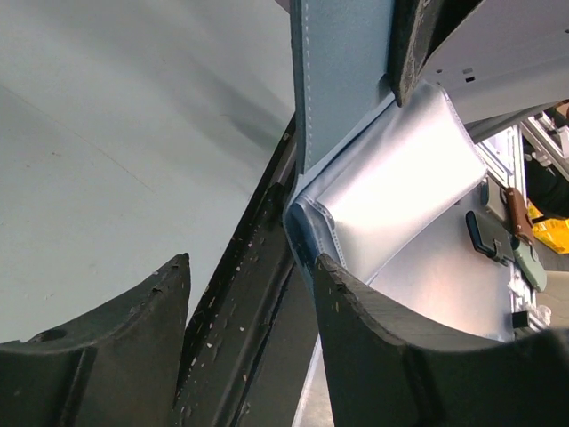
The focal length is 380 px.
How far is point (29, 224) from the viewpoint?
296 mm

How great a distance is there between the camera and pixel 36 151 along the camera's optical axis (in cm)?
31.8

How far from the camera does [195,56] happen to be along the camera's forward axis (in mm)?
475

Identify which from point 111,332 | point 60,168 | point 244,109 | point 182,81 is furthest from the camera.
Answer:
point 244,109

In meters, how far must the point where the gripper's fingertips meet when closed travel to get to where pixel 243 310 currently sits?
0.250

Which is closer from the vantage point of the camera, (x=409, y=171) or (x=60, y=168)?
(x=409, y=171)

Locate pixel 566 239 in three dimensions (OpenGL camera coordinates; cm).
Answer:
(212.4, -19.8, -304.2)

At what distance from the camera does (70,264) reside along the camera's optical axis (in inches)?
11.97

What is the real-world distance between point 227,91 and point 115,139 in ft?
0.563

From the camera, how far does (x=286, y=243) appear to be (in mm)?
449

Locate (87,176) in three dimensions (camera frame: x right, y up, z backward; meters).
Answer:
(-0.182, 0.034, -0.339)

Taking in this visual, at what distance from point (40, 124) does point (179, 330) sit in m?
0.303

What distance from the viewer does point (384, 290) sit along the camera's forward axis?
524mm

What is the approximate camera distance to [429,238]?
0.633 meters

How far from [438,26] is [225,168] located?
307 mm

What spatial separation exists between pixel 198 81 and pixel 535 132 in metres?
1.083

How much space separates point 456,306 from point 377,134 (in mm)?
539

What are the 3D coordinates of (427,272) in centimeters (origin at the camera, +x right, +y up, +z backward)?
(21.4, -8.9, -59.5)

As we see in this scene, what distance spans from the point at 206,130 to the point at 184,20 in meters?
0.165

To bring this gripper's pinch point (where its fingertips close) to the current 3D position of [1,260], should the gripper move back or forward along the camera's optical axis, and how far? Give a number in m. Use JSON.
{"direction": "forward", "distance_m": 0.127}

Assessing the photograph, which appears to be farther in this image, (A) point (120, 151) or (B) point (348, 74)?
(A) point (120, 151)

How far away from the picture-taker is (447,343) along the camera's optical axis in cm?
6.5

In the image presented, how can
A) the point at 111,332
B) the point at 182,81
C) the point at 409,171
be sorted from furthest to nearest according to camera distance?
the point at 182,81 → the point at 409,171 → the point at 111,332

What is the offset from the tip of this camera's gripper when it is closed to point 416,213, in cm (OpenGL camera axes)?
(6.8, 1.9, -1.6)

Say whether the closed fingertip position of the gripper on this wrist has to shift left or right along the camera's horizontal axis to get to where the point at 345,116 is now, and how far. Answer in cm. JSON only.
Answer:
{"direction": "right", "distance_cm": 3.3}

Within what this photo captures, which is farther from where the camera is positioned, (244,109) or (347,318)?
(244,109)

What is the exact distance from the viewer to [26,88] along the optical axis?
33.3 cm
